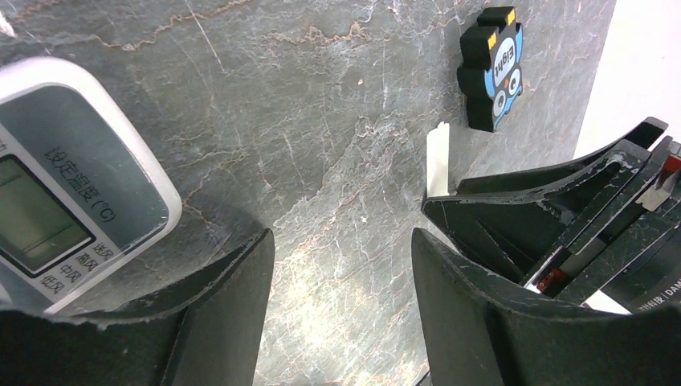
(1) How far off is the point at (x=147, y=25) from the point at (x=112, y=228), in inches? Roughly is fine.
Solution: About 2 in.
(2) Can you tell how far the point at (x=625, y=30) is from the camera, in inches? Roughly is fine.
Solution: About 18 in.
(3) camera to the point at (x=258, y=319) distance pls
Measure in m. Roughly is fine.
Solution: About 0.12 m.
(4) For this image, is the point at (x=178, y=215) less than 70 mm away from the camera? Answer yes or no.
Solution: No.
